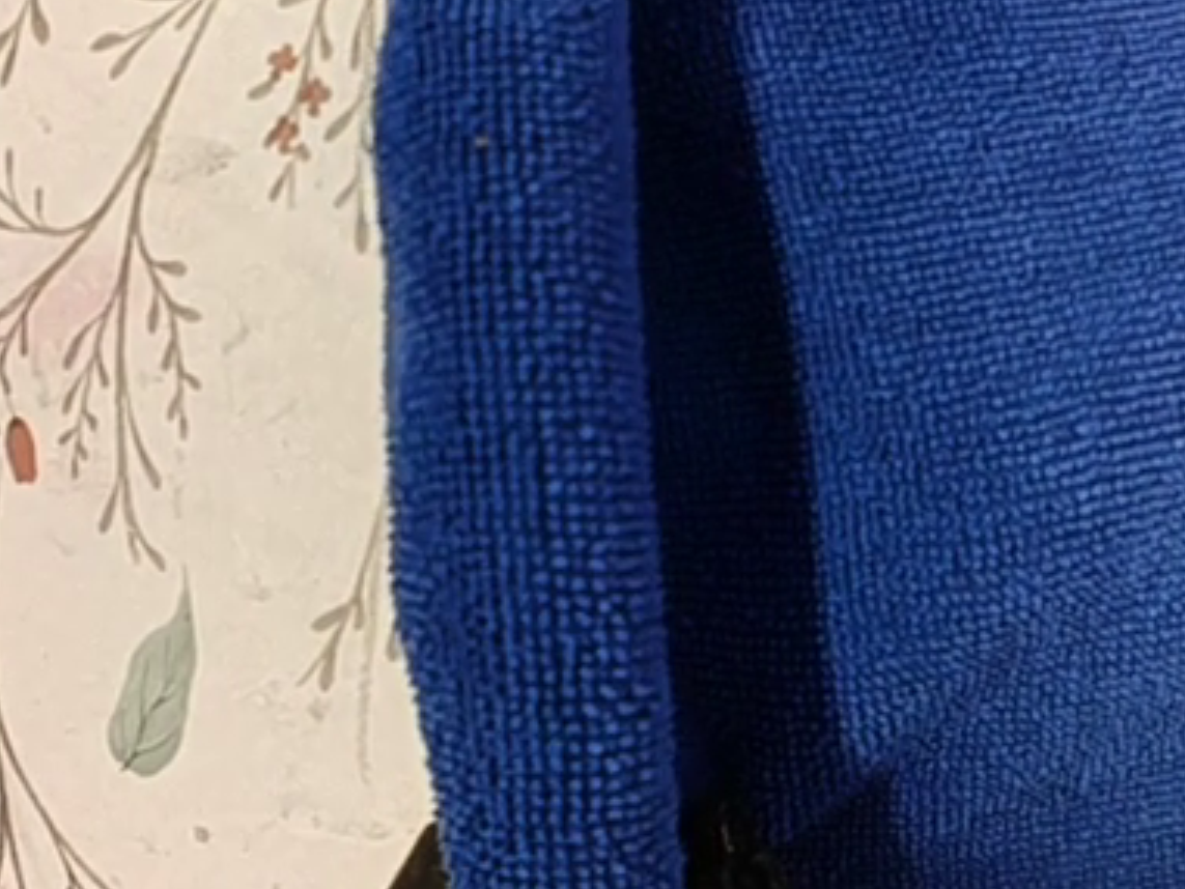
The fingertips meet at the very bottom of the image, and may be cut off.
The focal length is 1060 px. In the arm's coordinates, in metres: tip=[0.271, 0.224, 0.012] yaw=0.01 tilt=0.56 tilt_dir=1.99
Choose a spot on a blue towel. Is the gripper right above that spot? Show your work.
Blue towel: at (975, 231)
Going straight down, the gripper lands at: (582, 858)
Offset right in the picture ~ 0.037 m
Offset up in the picture ~ 0.058 m
Picture right, in the arm's axes = (cos(yaw), sin(yaw)) = (cos(0.01), sin(0.01)) = (1.000, 0.010)
Picture up, in the arm's axes = (-sin(yaw), cos(yaw)) = (-0.010, 1.000)
Move = offset right * picture right + offset up * picture up = 0.037 * (1.000, 0.010) + 0.058 * (-0.010, 1.000) = (0.036, 0.058) m
Target = tip + move = (0.271, 0.224) + (0.036, 0.058) = (0.307, 0.282) m
Length of the move = sqrt(0.036**2 + 0.058**2) = 0.068 m
Lined up (within 0.02 m)? 0.068 >= 0.02, so no
